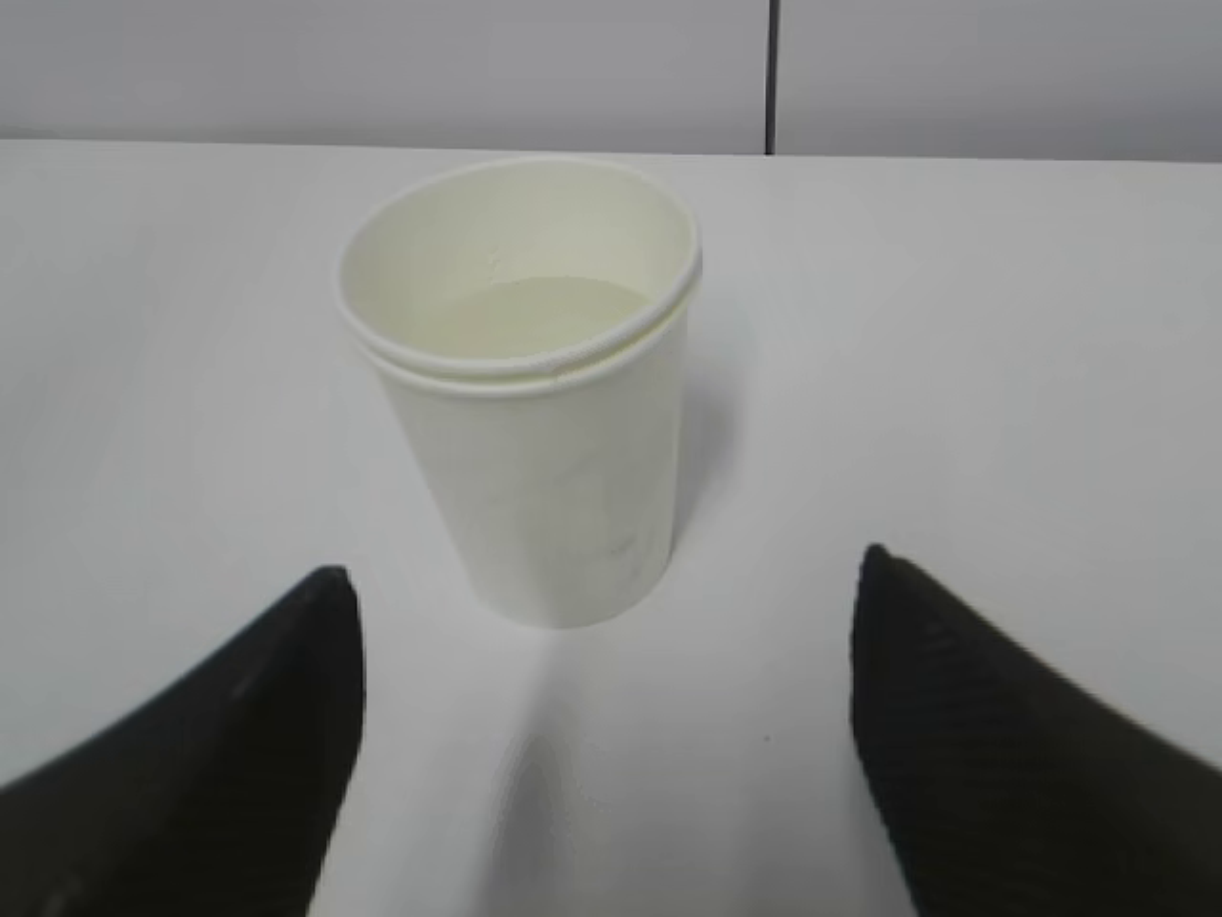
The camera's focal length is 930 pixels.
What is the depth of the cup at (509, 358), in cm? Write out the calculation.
Physical size ≈ 10.2 cm
Edge pixels: (484, 600), (531, 157)
Size in pixels = sqrt((531 - 484)^2 + (600 - 157)^2) = 445 px
Distance from the camera = focal length * physical size / size in pixels = 930 * 10.2 / 445 = 21.3 cm
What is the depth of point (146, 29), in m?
0.411
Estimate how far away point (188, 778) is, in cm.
7.4
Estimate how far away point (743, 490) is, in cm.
25.2
